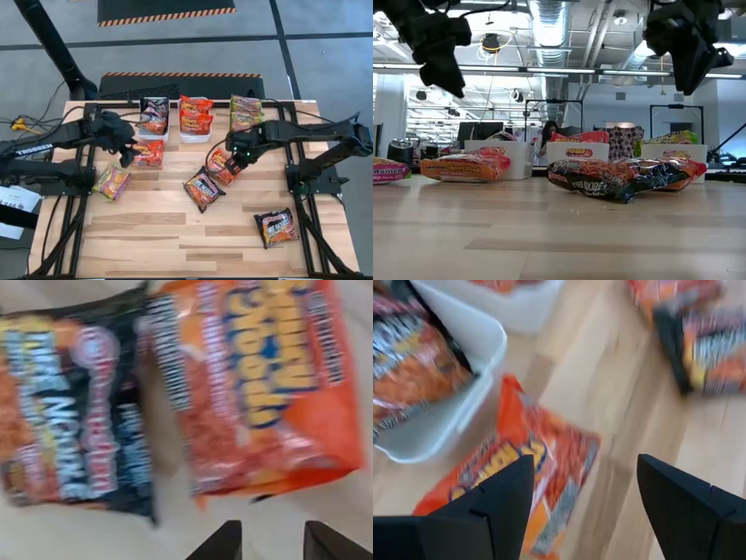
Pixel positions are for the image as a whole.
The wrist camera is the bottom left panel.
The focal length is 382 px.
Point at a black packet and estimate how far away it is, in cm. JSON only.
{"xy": [68, 406], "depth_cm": 22.6}
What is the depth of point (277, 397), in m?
0.199
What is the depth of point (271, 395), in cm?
20.0
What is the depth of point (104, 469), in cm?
22.7
